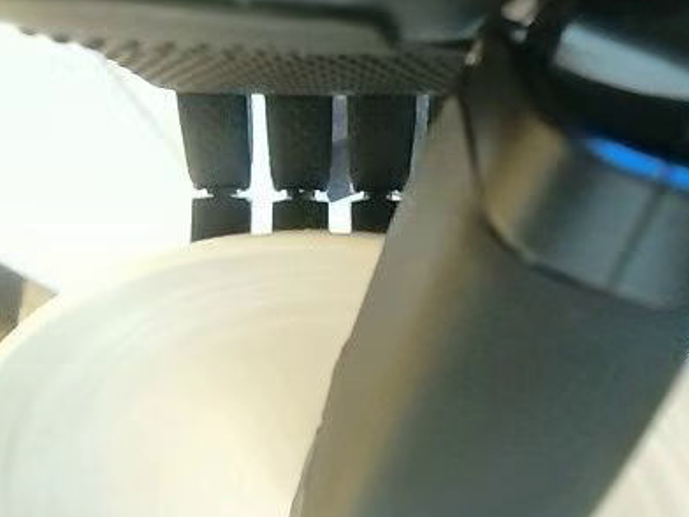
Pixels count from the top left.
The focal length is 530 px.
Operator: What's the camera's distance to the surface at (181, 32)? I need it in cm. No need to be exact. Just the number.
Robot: 6
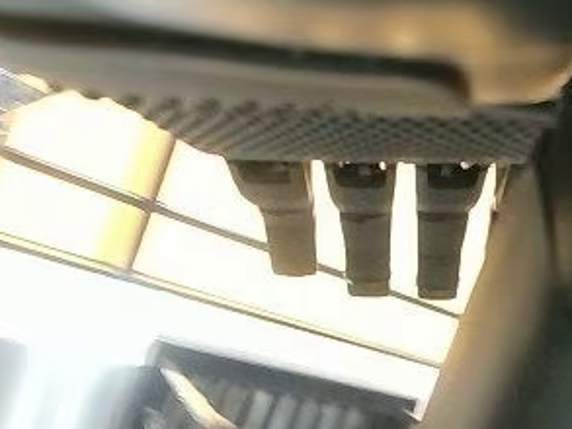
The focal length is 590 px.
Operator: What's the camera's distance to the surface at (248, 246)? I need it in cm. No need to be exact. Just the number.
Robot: 58
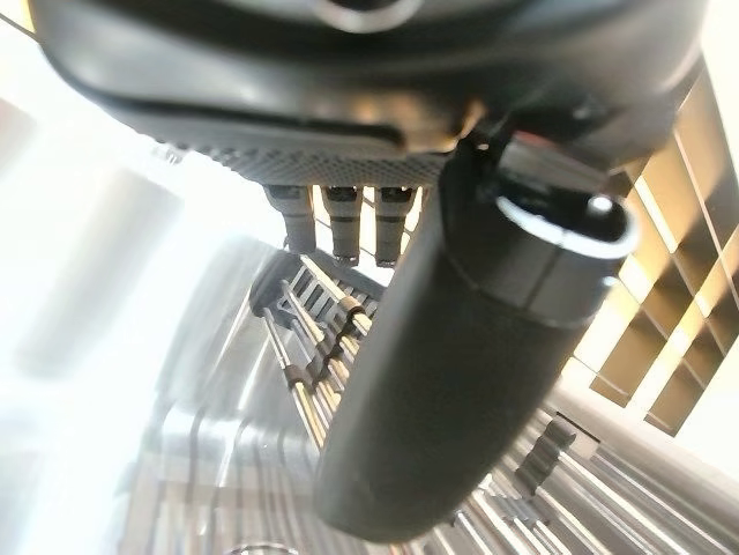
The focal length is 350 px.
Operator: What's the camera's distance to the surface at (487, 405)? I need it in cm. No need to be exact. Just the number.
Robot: 5
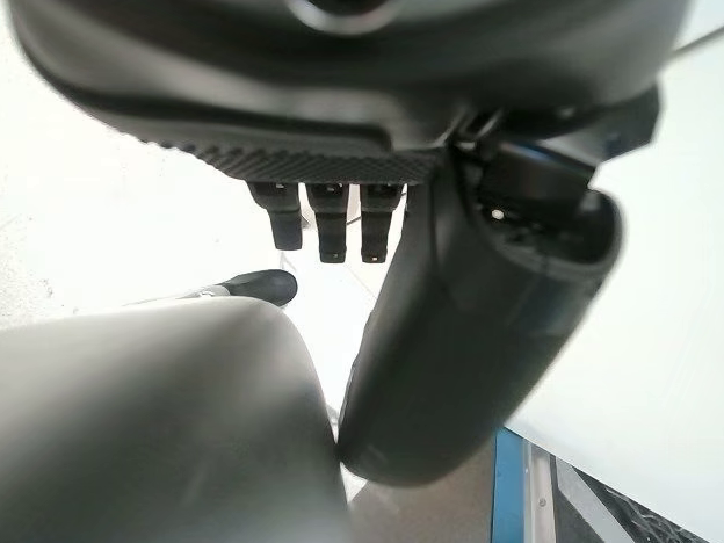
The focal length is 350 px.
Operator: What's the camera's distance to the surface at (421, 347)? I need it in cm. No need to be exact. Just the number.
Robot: 6
